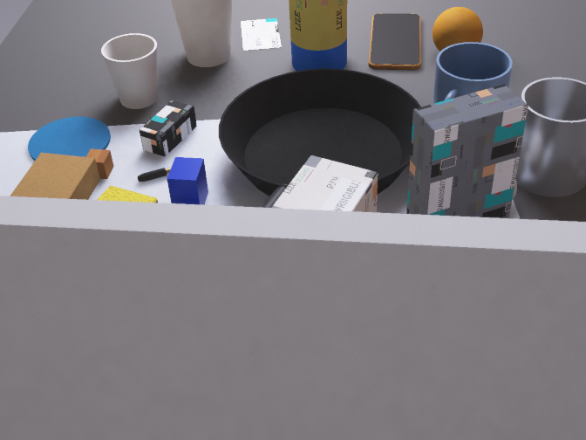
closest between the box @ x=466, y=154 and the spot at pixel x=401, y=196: box @ x=466, y=154
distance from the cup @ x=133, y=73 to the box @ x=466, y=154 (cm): 46.5
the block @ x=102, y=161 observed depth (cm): 96.0
